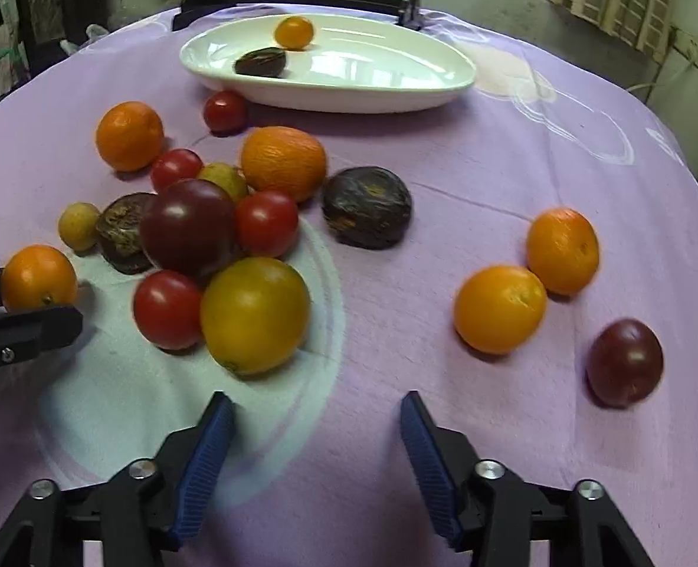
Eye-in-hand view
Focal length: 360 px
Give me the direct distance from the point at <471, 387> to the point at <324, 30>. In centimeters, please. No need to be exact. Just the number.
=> 40
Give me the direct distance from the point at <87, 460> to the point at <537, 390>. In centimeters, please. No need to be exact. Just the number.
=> 18
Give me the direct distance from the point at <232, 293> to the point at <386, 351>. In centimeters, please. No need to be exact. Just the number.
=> 6
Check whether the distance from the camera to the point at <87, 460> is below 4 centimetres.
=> no
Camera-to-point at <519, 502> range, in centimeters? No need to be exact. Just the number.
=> 6
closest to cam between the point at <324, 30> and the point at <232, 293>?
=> point at <232, 293>
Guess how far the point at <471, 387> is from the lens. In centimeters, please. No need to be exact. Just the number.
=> 13
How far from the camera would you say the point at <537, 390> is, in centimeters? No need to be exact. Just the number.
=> 14
